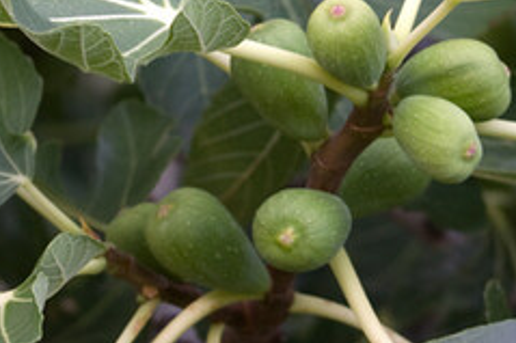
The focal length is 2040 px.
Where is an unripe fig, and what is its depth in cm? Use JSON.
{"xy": [204, 244], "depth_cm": 58.4}
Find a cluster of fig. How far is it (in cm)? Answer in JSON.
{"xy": [301, 115], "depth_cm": 57.9}
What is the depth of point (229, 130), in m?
0.685
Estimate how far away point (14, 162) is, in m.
0.626
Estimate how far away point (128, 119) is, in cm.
69.1
